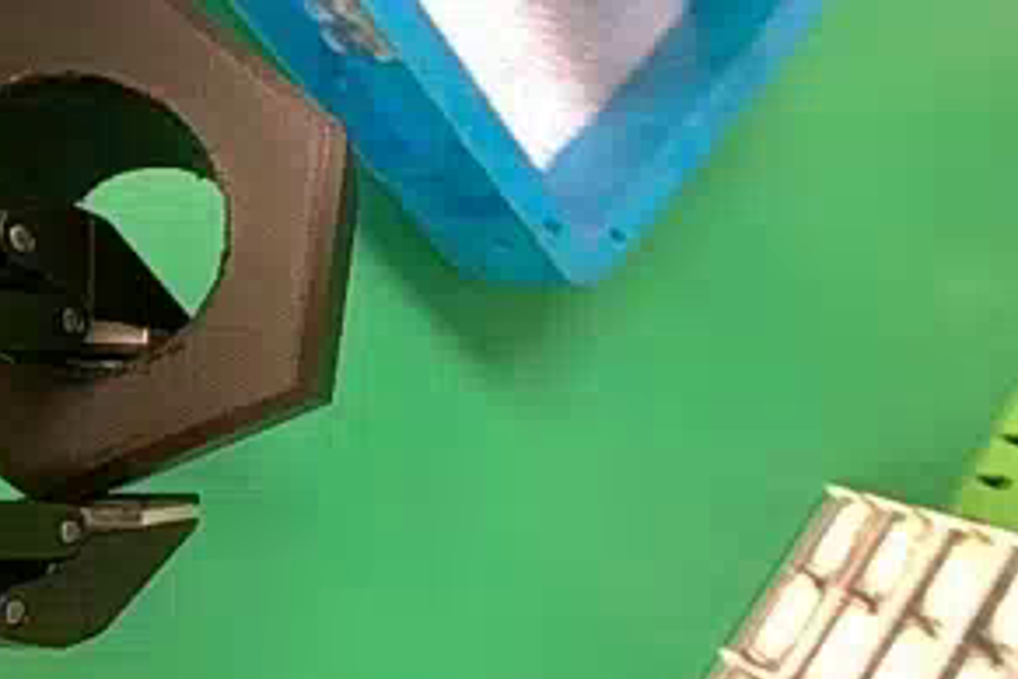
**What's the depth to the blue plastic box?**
15.7 in.

